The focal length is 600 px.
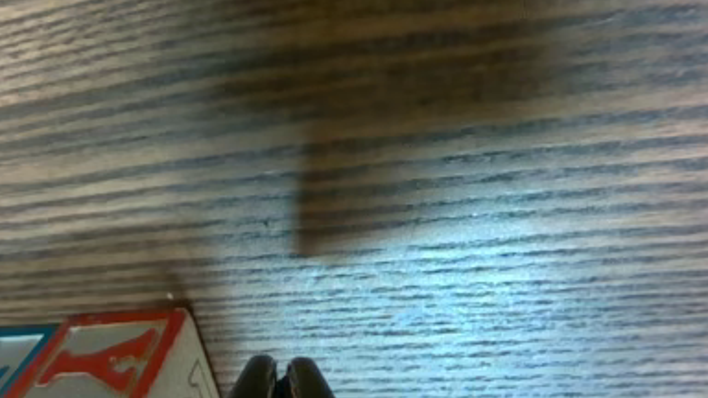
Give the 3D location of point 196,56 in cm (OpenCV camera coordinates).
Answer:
(-2.6, -2.4, 9.7)

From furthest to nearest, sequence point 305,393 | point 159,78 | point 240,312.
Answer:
point 240,312
point 159,78
point 305,393

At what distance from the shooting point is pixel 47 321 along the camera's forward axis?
12.5 cm

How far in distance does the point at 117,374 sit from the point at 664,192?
9.8 centimetres

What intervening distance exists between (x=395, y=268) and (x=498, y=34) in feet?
0.15

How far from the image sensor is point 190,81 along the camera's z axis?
9.9 cm

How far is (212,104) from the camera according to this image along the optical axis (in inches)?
3.95

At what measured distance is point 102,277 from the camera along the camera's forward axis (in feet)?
0.39

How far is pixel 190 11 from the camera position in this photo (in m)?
0.09

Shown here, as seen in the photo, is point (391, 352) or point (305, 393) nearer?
point (305, 393)

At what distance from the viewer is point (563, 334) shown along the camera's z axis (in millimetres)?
116

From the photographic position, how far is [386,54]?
0.10 meters

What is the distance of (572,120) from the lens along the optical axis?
9.8cm

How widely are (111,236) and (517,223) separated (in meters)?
0.08

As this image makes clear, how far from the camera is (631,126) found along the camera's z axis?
0.10 m

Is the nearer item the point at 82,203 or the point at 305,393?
the point at 305,393

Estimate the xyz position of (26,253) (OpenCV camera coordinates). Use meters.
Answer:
(-0.068, 0.011, 0.117)

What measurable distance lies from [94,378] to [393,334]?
0.06 metres

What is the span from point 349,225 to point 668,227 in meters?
0.05

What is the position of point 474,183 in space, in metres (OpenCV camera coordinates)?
(0.020, -0.003, 0.104)

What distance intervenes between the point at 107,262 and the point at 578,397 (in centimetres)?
9.5

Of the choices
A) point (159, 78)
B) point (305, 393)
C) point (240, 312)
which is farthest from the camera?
point (240, 312)

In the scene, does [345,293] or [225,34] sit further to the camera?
[345,293]
